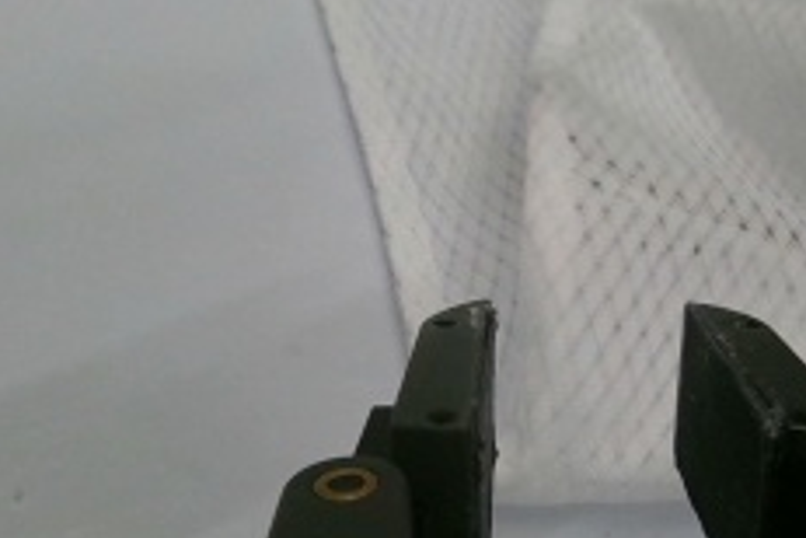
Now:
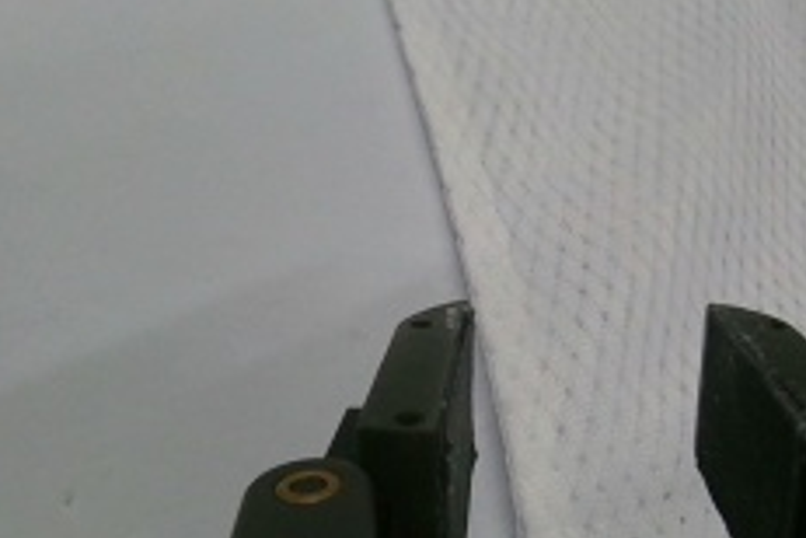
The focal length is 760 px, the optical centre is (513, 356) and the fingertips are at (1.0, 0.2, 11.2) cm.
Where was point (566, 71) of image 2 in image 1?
[489, 89]
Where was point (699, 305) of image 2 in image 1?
[628, 303]
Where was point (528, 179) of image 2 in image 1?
[451, 183]
